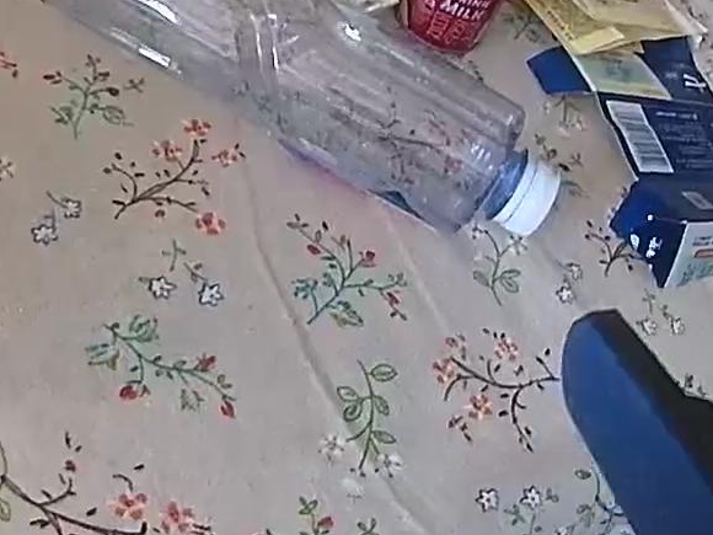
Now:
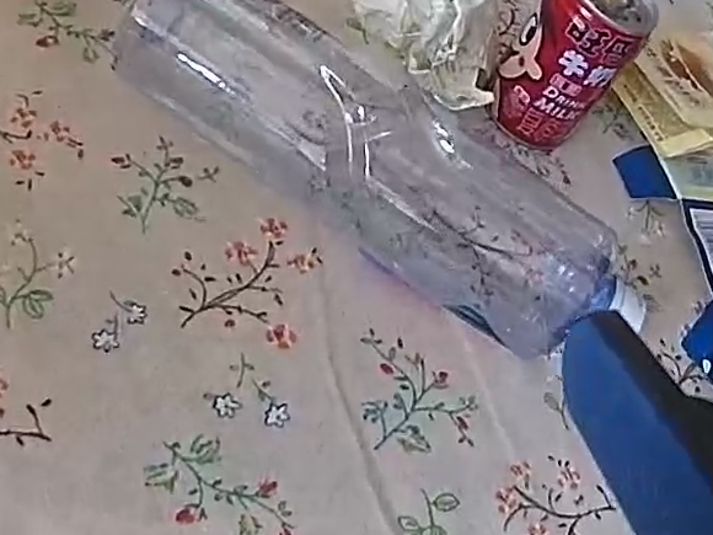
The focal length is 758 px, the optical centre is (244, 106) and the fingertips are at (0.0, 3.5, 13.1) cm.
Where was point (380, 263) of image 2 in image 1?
[301, 154]
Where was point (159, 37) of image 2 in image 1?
out of view
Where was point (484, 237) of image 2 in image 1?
[402, 131]
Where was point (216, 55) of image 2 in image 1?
out of view
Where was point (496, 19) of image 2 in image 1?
out of view
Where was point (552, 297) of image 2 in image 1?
[471, 181]
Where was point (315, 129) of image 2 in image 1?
[232, 40]
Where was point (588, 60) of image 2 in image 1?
out of view
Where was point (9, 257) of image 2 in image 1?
out of view
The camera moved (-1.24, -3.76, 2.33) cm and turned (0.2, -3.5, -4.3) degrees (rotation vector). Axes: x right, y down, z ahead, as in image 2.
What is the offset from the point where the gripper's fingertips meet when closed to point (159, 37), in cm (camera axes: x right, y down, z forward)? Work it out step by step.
Match in image 1: out of view, so can't triangulate
Estimated depth: about 28.5 cm
Right of the camera = (x - centre x) * depth / focal length = (159 - 244) * 28.5 / 758 = -3.2 cm
Down from the camera = (y - centre y) * depth / focal length = (37 - 106) * 28.5 / 758 = -2.6 cm
Offset = (right, down, depth) - fingertips = (-3.2, -2.6, 28.5) - (0.0, 3.5, 13.1) = (-3.2, -6.1, 15.4) cm
Between the fingers? no
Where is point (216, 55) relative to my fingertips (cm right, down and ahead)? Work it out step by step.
Match in image 1: out of view, so can't triangulate
Estimated depth: about 28.1 cm
Right of the camera = (x - centre x) * depth / focal length = (216 - 244) * 28.1 / 758 = -1.0 cm
Down from the camera = (y - centre y) * depth / focal length = (55 - 106) * 28.1 / 758 = -1.9 cm
Offset = (right, down, depth) - fingertips = (-1.0, -1.9, 28.1) - (0.0, 3.5, 13.1) = (-1.0, -5.4, 15.0) cm
Between the fingers? no
